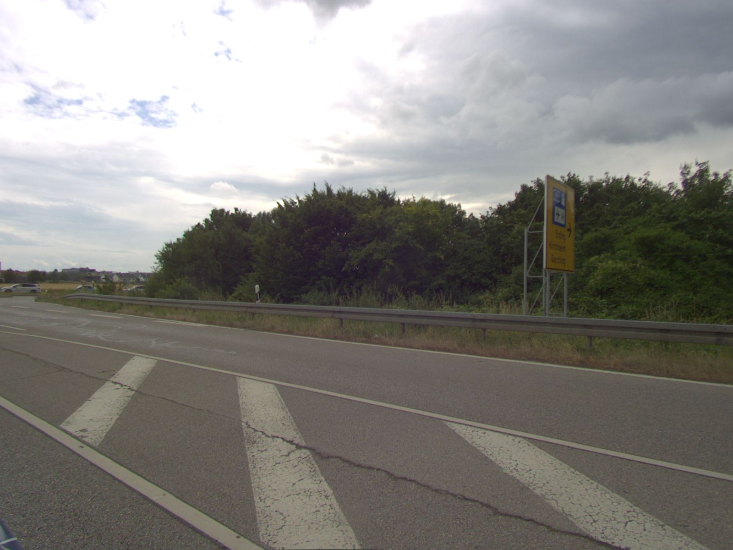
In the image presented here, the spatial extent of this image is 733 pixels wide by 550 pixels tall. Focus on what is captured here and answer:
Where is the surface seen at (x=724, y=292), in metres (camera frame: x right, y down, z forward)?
(10.80, 0.51, 14.69)

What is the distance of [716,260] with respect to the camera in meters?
15.6

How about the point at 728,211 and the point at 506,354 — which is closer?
the point at 506,354

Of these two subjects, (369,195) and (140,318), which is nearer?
(140,318)

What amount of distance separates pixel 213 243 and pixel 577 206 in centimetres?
2784

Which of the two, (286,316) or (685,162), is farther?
(685,162)

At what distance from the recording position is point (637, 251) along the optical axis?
16.9 metres

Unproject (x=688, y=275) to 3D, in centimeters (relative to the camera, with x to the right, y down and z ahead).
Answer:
(1081, 2, 1626)

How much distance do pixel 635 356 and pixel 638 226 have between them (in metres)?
12.0

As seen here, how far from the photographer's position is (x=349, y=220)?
23373mm

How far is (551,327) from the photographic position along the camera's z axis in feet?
28.8

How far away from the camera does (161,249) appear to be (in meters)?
30.1

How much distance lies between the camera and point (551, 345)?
29.1 feet

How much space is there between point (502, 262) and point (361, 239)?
6813 millimetres

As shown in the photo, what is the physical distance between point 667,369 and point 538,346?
2126 millimetres

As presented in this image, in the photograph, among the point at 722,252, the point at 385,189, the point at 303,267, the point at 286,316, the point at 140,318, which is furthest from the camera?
the point at 385,189

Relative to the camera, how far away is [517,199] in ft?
70.0

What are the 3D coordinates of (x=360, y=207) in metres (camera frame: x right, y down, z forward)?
(-0.33, -3.37, 23.50)

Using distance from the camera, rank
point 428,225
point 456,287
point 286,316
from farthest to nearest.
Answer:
point 428,225, point 456,287, point 286,316

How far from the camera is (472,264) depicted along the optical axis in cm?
2053

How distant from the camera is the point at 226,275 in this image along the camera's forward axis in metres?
35.0

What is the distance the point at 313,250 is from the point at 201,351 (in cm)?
1298

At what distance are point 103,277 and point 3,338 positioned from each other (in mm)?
22518
